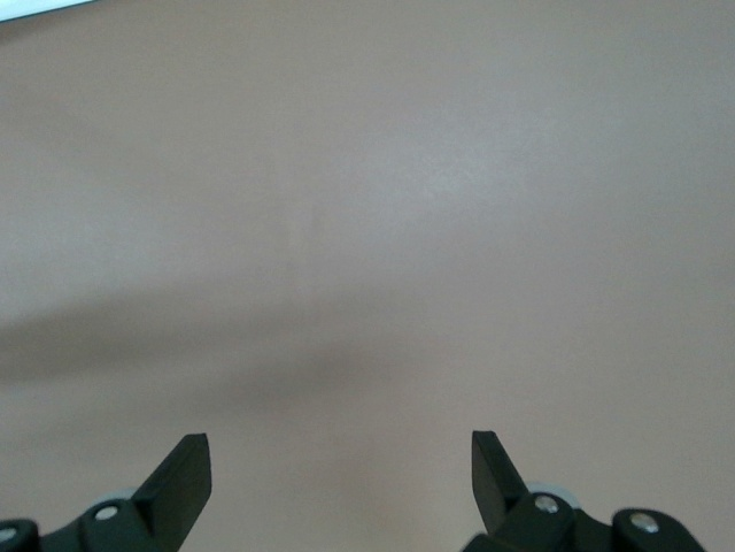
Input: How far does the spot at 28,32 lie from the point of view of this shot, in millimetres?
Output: 605
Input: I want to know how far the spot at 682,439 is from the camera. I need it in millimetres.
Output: 631
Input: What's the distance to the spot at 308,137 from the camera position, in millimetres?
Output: 604
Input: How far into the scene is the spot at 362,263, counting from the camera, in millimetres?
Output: 623
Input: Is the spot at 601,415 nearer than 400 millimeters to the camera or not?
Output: no
